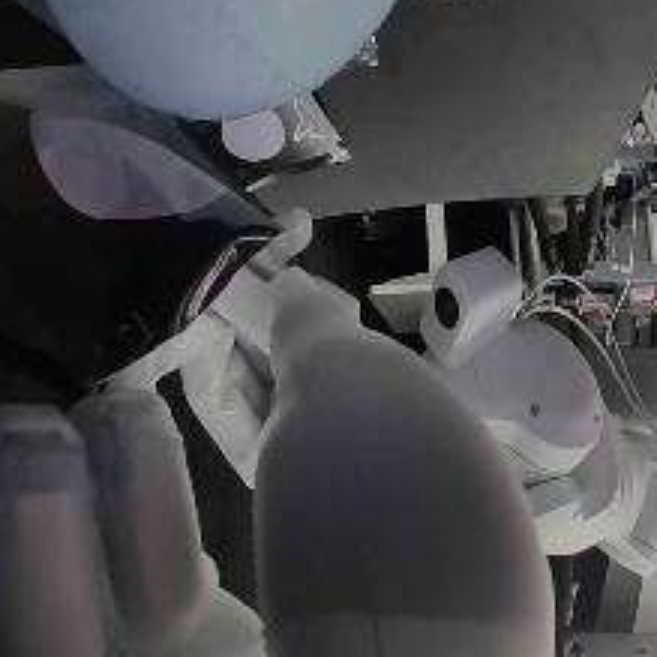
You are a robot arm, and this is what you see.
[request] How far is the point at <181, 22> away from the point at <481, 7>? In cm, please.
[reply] 34 cm.
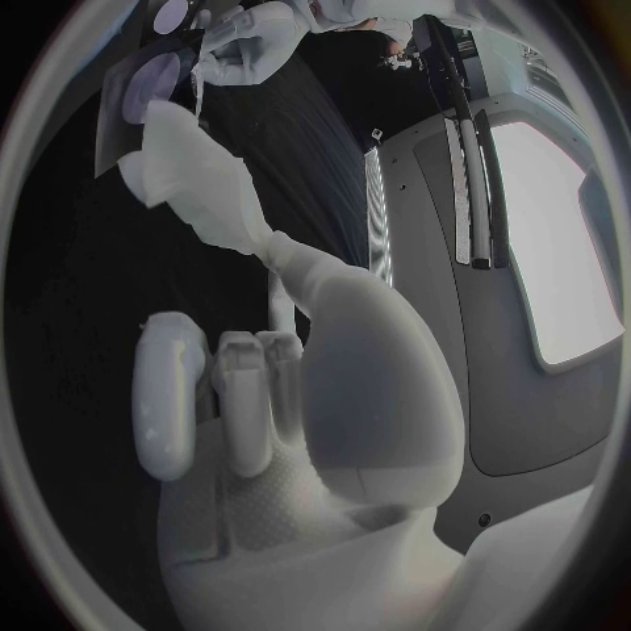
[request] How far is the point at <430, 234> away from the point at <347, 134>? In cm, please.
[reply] 153 cm.
